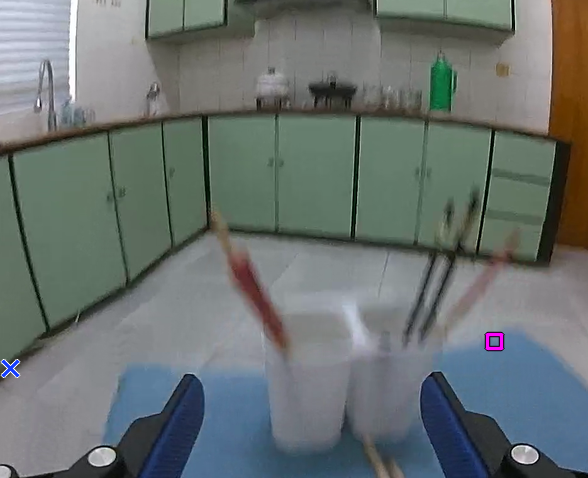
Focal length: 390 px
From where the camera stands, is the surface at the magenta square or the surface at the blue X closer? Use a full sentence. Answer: Looking at the surface at the magenta square and the surface at the blue X, what sits nearer the lens is the surface at the magenta square.
